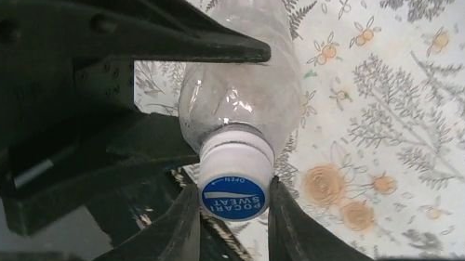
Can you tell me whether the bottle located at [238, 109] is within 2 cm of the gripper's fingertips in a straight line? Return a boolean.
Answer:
False
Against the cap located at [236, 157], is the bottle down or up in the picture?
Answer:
up
